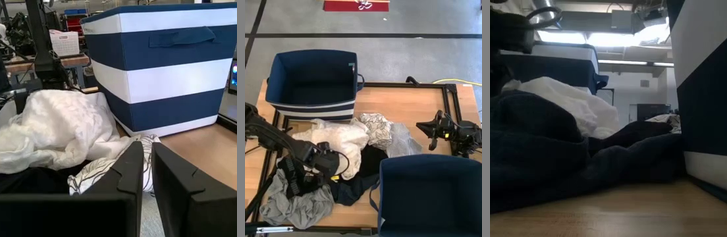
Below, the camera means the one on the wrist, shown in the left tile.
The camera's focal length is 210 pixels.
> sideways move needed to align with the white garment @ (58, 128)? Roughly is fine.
121 millimeters left.
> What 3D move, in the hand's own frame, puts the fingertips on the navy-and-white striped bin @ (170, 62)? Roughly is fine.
73 millimeters right / 12 millimeters up / 328 millimeters forward.
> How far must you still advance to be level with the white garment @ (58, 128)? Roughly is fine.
217 millimeters.
